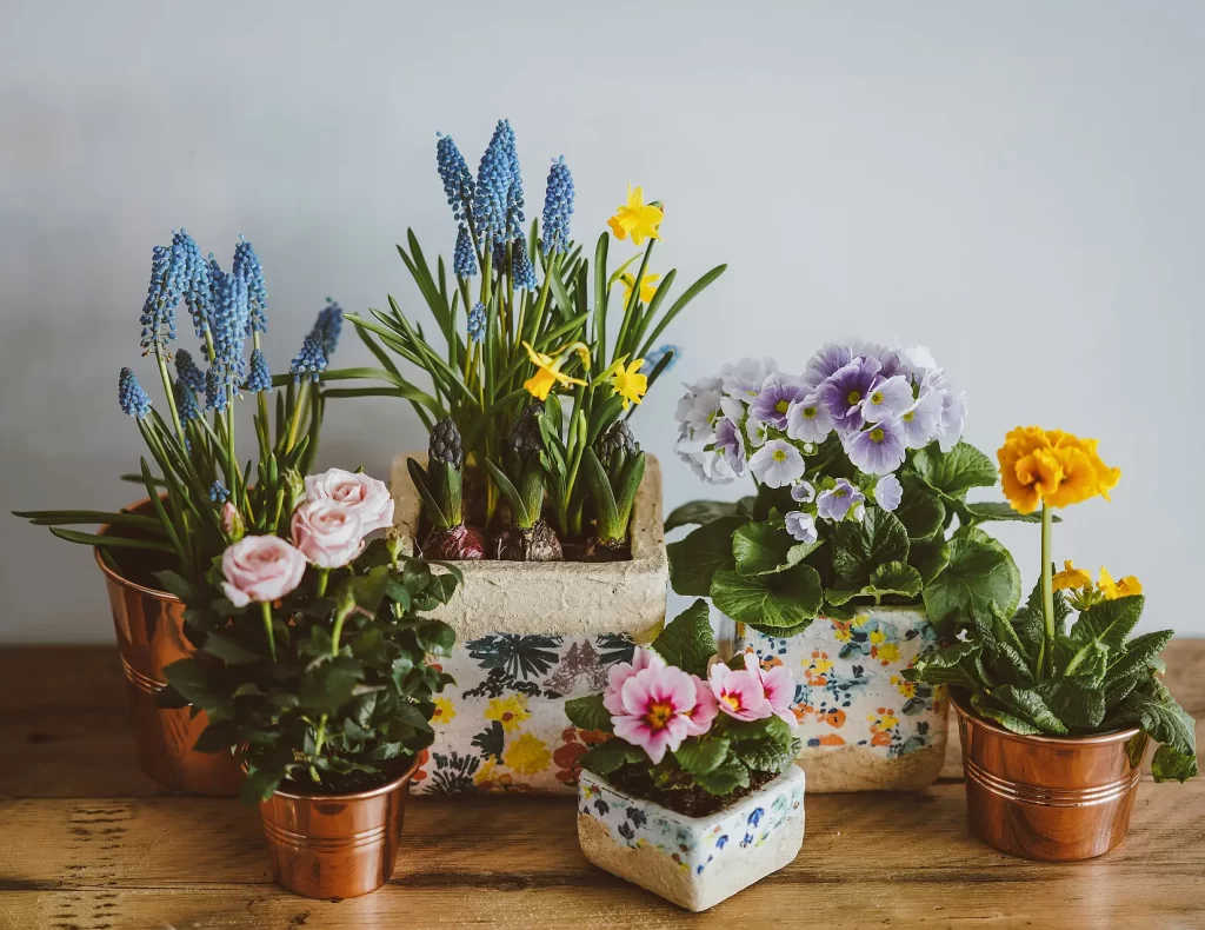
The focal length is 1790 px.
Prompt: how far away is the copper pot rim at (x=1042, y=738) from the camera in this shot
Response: 89.0 centimeters or so.

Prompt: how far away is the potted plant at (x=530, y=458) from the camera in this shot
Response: 96.6 centimeters or so.

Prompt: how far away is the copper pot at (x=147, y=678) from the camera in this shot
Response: 95.4 centimeters or so.

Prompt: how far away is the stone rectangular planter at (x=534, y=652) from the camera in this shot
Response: 93.7 centimeters or so.

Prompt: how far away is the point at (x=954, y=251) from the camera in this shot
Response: 108.0 centimeters or so.

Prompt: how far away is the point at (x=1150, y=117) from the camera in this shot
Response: 105.5 centimeters or so.

